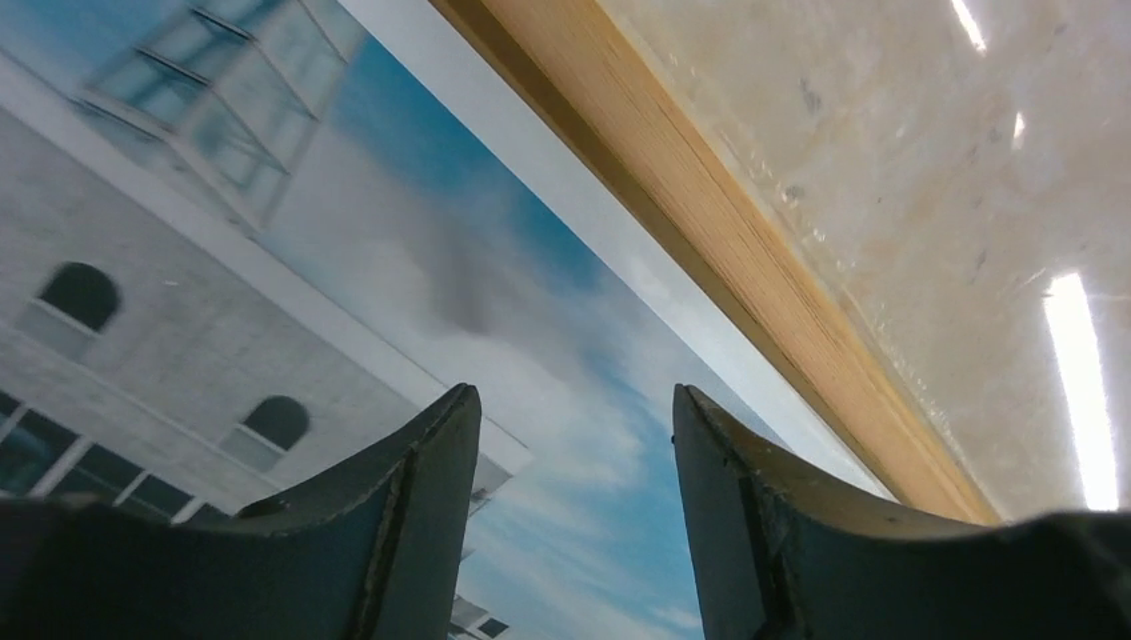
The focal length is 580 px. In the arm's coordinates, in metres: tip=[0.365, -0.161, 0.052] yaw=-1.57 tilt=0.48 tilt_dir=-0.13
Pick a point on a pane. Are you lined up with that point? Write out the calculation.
Pane: pixel (36, 440)
Where the gripper would land: (569, 347)
Offset right in the image ≈ -0.161 m
Offset up in the image ≈ -0.024 m
Image right, in the arm's axes = (cos(yaw), sin(yaw)) = (cos(-1.57), sin(-1.57)) = (0.001, -1.000)
Image up, in the arm's axes = (-sin(yaw), cos(yaw)) = (1.000, 0.001)
Move = offset right × image right + offset up × image up = -0.161 × (0.001, -1.000) + (-0.024) × (1.000, 0.001) = (-0.024, 0.161) m
Goal = tip + move = (0.365, -0.161) + (-0.024, 0.161) = (0.341, 0.000) m
Length of the move = √((-0.024)² + 0.161²) = 0.163 m
Lined up (within 0.02 m)? 0.163 ≥ 0.02, so no
